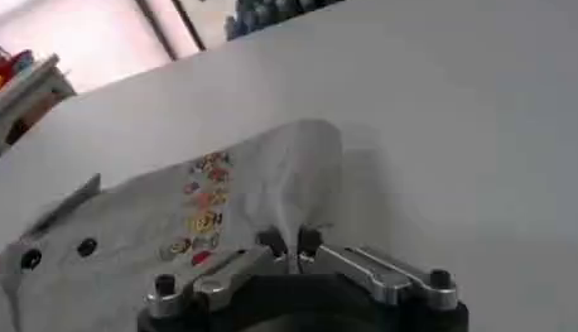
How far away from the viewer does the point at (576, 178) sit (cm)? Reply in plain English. The point at (576, 178) sits 20.5 cm from the camera.
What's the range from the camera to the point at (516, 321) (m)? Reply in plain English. The point at (516, 321) appears at a camera distance of 0.170 m.
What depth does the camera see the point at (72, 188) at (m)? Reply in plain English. The distance between the lens and the point at (72, 188) is 0.438 m.
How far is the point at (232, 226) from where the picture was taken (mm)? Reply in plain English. From where the picture was taken, the point at (232, 226) is about 271 mm away.
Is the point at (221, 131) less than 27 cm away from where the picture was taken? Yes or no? No.
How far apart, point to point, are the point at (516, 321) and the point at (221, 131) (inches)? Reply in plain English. The point at (516, 321) and the point at (221, 131) are 11.2 in apart.
